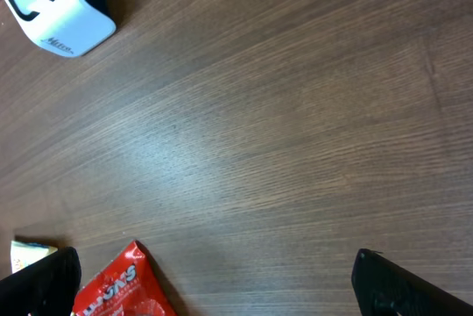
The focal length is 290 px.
Is it true that the white scanner is anywhere but the left half of the image?
Answer:
no
Would the packet at pixel column 123, row 292 sit on the right once the photo is rotated through 180 degrees?
Answer:
yes
